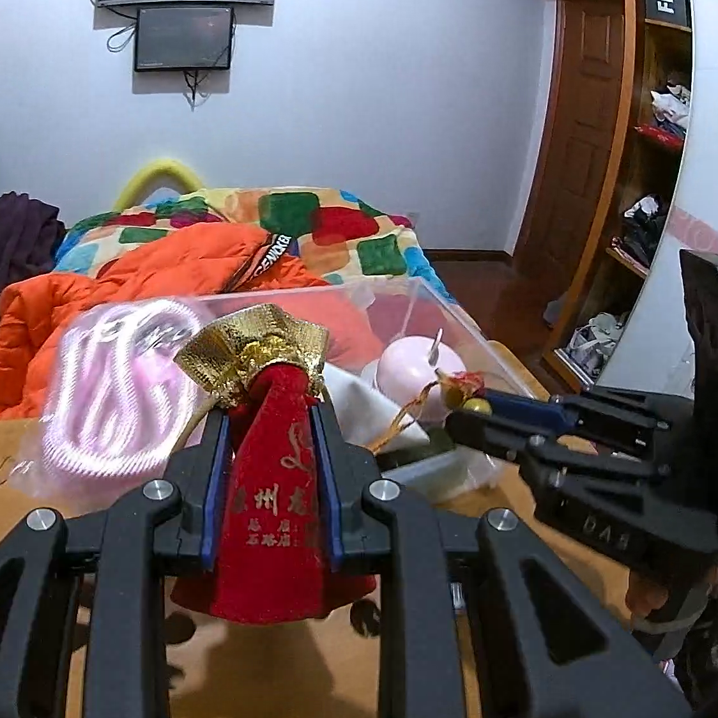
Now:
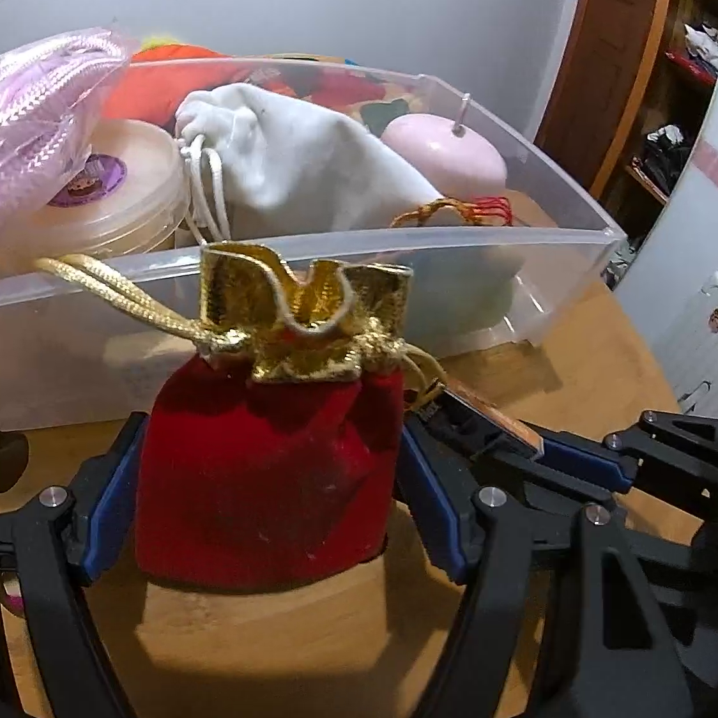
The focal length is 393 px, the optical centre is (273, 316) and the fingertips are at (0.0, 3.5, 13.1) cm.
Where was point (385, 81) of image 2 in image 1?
[382, 290]
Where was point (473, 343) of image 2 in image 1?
[444, 496]
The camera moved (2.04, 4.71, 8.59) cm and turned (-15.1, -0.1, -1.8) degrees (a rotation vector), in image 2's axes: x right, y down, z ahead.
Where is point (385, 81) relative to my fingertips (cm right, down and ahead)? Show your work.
Match in image 1: (382, 290)
Lens distortion: too large to triangulate
Depth by eye ≈ 20.0 cm
Right of the camera ≈ 6.7 cm
Down from the camera ≈ -14.2 cm
Offset = (right, down, depth) - fingertips = (6.7, -14.2, 20.0) - (0.0, 3.5, 13.1) = (6.7, -17.7, 6.9) cm
Between the fingers? no
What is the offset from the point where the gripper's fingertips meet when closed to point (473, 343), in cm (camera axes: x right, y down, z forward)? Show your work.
Match in image 1: (444, 496)
Lens distortion: too large to triangulate
Depth by eye ≈ 15.5 cm
Right of the camera ≈ 8.6 cm
Down from the camera ≈ 1.2 cm
Offset = (right, down, depth) - fingertips = (8.6, 1.2, 15.5) - (0.0, 3.5, 13.1) = (8.6, -2.3, 2.4) cm
Between the fingers? no
